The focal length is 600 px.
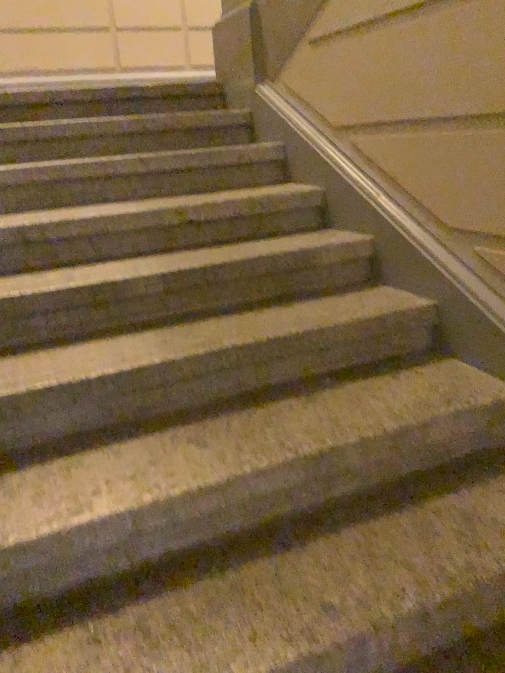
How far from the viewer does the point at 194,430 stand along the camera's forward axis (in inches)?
55.1

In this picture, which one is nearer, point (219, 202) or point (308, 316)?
point (308, 316)

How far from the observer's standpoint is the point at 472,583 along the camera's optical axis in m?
1.12

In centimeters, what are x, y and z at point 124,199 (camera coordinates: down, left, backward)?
(-51, 48, -221)

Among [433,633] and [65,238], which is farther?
[65,238]

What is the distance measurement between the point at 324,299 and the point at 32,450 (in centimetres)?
90

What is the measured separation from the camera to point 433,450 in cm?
142

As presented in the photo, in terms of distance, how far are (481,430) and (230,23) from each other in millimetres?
2292

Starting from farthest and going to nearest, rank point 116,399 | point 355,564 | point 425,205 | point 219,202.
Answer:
1. point 219,202
2. point 425,205
3. point 116,399
4. point 355,564

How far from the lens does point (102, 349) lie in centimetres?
147

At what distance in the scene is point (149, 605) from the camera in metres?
1.06

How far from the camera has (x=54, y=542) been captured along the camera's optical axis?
3.69ft

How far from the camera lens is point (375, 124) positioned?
6.27 feet

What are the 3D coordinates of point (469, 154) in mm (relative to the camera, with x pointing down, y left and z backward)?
(-476, -570, -1552)

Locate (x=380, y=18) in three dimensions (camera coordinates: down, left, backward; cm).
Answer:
(-98, -39, -182)

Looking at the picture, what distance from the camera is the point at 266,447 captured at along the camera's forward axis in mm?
1320

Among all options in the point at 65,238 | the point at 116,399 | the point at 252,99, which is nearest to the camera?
the point at 116,399

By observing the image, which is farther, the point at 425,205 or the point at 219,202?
the point at 219,202

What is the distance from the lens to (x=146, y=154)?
228 cm

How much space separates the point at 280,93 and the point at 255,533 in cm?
187

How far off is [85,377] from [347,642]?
807 millimetres

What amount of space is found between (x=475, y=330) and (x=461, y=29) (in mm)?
776

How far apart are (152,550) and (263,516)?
0.83ft
